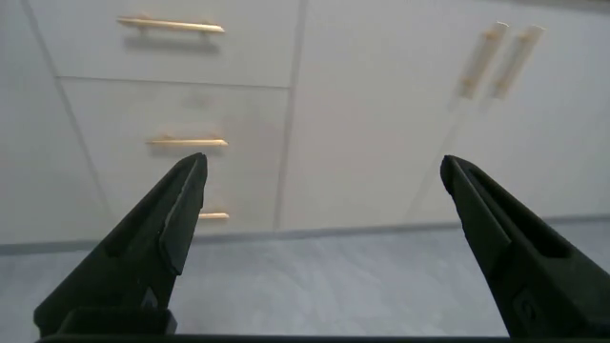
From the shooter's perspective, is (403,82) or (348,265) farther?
(348,265)

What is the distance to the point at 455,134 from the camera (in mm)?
838

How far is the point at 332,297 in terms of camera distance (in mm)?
886

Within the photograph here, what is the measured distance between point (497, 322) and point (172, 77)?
1085mm

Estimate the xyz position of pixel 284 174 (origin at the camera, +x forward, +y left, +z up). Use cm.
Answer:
(82.3, 4.7, -1.7)

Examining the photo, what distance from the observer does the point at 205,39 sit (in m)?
0.55

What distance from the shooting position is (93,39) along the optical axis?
51.4 cm

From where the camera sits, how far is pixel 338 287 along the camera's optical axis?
2.979 ft

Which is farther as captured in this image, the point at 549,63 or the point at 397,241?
the point at 397,241

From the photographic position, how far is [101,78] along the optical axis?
1.844 feet

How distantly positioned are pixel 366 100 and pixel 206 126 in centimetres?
36.2

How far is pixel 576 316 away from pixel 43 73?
0.72 meters

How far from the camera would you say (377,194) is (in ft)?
3.21

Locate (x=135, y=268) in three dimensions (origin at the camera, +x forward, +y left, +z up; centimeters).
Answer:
(7.2, 3.8, -2.3)

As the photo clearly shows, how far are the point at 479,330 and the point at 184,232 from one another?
3.505 ft

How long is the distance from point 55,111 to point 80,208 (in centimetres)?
29.4

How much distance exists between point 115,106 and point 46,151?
198 millimetres

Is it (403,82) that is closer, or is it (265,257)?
(403,82)

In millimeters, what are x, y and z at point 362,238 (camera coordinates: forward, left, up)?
(1027, -198, -232)

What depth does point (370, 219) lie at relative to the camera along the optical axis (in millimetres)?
1066

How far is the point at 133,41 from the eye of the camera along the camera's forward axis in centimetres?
52.9
